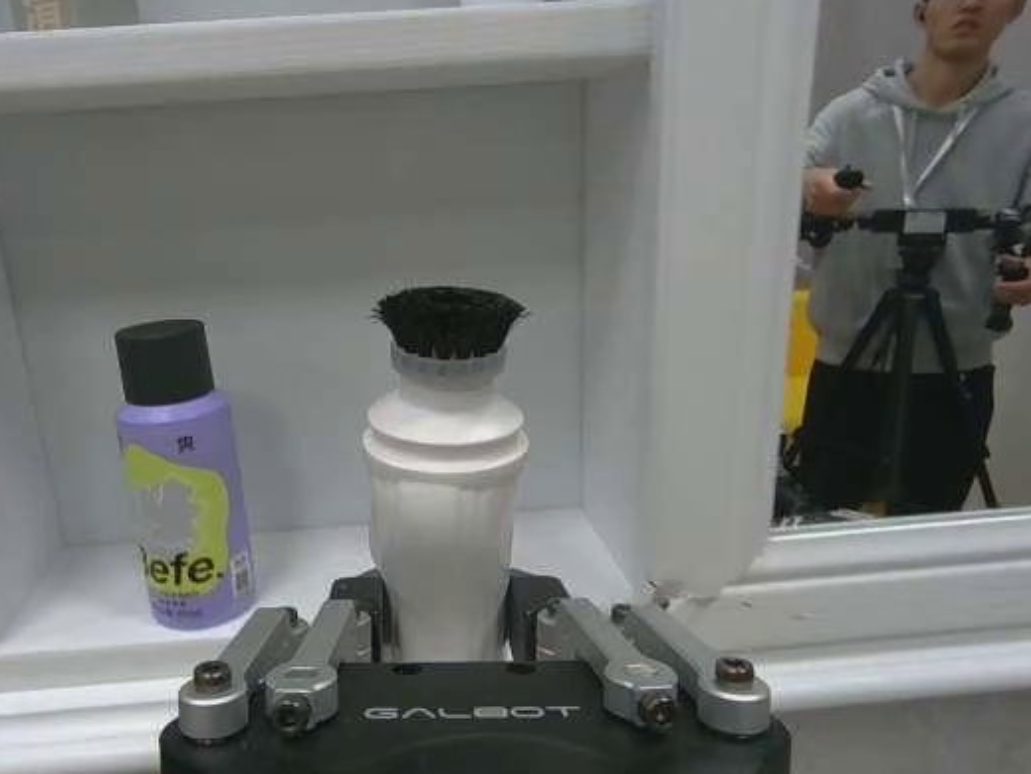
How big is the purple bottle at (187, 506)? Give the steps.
Actual size ≈ 12.3 cm
Endpoints: (158, 323), (206, 625)
Size in pixels = √((206 - 158)² + (625 - 323)²) = 306 px
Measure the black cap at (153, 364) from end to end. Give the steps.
Actual size ≈ 3.2 cm
Endpoints: (122, 370), (206, 355)
Size in pixels = √((206 - 122)² + (370 - 355)²) = 85 px
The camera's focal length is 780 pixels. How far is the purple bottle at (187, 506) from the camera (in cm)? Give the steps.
Depth = focal length × actual size / size in pixels = 780 × 12.3 / 306 = 31.4 cm
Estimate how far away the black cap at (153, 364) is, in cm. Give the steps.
Depth = focal length × actual size / size in pixels = 780 × 3.2 / 85 = 29.4 cm
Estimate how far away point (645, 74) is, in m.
0.259
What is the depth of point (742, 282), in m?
0.264
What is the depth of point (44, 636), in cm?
32.3
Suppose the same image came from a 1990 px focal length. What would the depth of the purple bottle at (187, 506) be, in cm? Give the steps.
Depth = focal length × actual size / size in pixels = 1990 × 12.3 / 306 = 80.0 cm
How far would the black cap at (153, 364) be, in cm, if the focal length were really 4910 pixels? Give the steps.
Depth = focal length × actual size / size in pixels = 4910 × 3.2 / 85 = 184.8 cm
